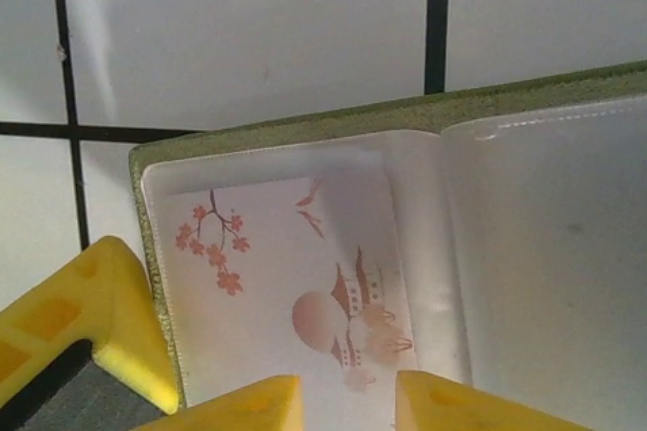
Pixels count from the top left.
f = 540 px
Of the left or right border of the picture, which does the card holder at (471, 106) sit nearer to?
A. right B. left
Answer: A
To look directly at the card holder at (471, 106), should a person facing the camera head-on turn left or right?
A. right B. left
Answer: B
